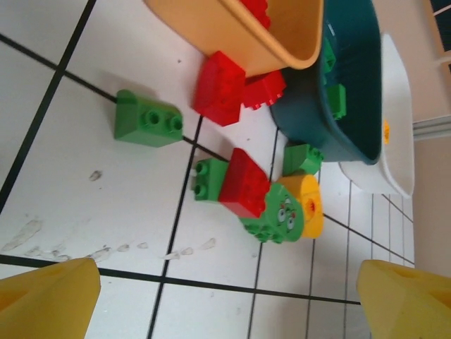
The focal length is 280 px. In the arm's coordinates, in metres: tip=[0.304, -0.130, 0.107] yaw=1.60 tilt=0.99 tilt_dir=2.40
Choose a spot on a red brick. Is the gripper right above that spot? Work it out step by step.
Red brick: at (244, 183)
Where the gripper would land: (104, 251)
Error right in the picture: about 0.082 m
Error up in the picture: about 0.045 m
Picture right, in the arm's axes = (cos(yaw), sin(yaw)) = (cos(1.60), sin(1.60)) = (-0.029, 1.000)
Picture up, in the arm's axes = (-sin(yaw), cos(yaw)) = (-1.000, -0.029)
Move = error right * picture right + error up * picture up = 0.082 * (-0.029, 1.000) + 0.045 * (-1.000, -0.029) = (-0.047, 0.081) m
Target = tip + move = (0.304, -0.130) + (-0.047, 0.081) = (0.257, -0.049) m
Distance to move = sqrt((-0.047)^2 + 0.081^2) = 0.094 m
Lined up (within 0.02 m)? 0.094 >= 0.02, so no
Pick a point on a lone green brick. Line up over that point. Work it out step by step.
Lone green brick: at (146, 121)
Where the gripper would land: (104, 251)
Error right in the picture: about 0.003 m
Error up in the picture: about 0.071 m
Picture right, in the arm's axes = (cos(yaw), sin(yaw)) = (cos(1.60), sin(1.60)) = (-0.029, 1.000)
Picture up, in the arm's axes = (-sin(yaw), cos(yaw)) = (-1.000, -0.029)
Move = error right * picture right + error up * picture up = 0.003 * (-0.029, 1.000) + 0.071 * (-1.000, -0.029) = (-0.071, 0.001) m
Target = tip + move = (0.304, -0.130) + (-0.071, 0.001) = (0.233, -0.129) m
Distance to move = sqrt((-0.071)^2 + 0.001^2) = 0.071 m
Already lined up (within 0.02 m)? 0.071 >= 0.02, so no
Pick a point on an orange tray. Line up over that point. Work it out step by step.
Orange tray: at (232, 35)
Where the gripper would land: (104, 251)
Error right in the picture: about 0.058 m
Error up in the picture: about 0.145 m
Picture right, in the arm's axes = (cos(yaw), sin(yaw)) = (cos(1.60), sin(1.60)) = (-0.029, 1.000)
Picture up, in the arm's axes = (-sin(yaw), cos(yaw)) = (-1.000, -0.029)
Move = error right * picture right + error up * picture up = 0.058 * (-0.029, 1.000) + 0.145 * (-1.000, -0.029) = (-0.147, 0.054) m
Target = tip + move = (0.304, -0.130) + (-0.147, 0.054) = (0.157, -0.076) m
Distance to move = sqrt((-0.147)^2 + 0.054^2) = 0.157 m
Already lined up (within 0.02 m)? 0.157 >= 0.02, so no
